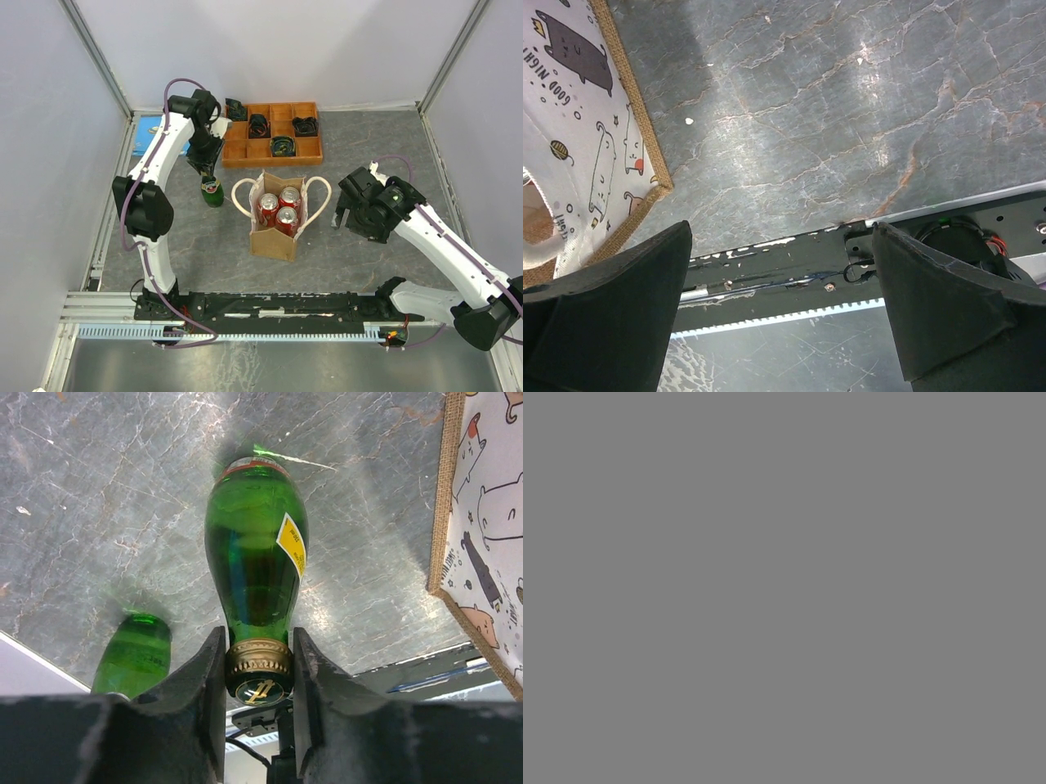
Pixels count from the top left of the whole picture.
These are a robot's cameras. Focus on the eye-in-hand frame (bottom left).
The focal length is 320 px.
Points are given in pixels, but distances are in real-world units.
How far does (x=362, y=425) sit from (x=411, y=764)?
0.253 m

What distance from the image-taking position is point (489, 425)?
0.662 feet

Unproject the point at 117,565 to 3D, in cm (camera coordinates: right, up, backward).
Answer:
(-14.4, 2.1, -30.8)

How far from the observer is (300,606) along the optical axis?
356 millimetres

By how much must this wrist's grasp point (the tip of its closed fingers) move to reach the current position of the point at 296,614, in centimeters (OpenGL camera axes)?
(3.6, -1.2, -21.5)

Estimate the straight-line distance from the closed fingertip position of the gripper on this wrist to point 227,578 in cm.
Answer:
2.8

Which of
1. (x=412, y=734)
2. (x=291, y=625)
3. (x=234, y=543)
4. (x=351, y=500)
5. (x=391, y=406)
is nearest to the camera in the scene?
(x=412, y=734)

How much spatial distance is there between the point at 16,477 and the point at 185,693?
0.271 metres

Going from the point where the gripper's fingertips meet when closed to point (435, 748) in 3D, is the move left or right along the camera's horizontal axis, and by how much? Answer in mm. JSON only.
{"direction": "right", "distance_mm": 19}

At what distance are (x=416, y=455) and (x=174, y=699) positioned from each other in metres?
0.263

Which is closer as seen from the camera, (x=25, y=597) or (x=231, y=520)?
(x=231, y=520)

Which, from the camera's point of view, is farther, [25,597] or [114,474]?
[25,597]

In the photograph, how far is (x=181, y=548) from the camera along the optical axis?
0.978 feet

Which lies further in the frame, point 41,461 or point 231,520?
point 41,461

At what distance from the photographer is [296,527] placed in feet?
0.554

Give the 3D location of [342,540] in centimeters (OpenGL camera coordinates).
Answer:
(7.1, 4.4, -30.0)

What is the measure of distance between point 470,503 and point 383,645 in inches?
8.97

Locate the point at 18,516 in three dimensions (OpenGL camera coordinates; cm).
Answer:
(-21.2, 6.1, -26.9)

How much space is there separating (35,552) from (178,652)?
0.614 feet

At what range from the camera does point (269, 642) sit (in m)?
0.121

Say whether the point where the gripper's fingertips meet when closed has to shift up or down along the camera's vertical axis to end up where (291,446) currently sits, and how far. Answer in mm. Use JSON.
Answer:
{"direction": "up", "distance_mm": 127}

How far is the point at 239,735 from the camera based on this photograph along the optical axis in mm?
544

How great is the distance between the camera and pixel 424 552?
0.315 metres

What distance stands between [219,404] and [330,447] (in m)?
0.088

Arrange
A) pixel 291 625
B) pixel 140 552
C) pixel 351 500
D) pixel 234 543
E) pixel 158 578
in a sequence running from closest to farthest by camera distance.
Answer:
pixel 234 543 → pixel 351 500 → pixel 140 552 → pixel 158 578 → pixel 291 625

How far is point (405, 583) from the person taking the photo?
1.114ft

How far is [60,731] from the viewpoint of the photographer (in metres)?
0.032
